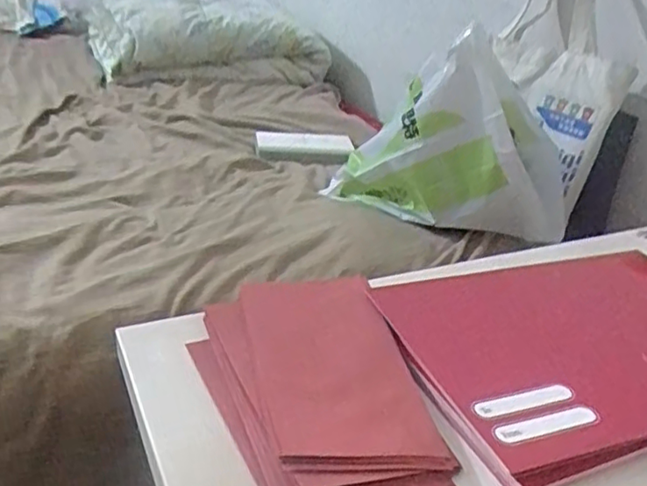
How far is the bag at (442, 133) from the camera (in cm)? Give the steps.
Endpoints: (320, 191), (563, 191)
Actual span ~ 31.5 cm
Span in pixels = 563 - 320 = 243 px
Focal length ~ 630 px
Depth = focal length * actual span / span in pixels = 630 * 31.5 / 243 = 81.7 cm
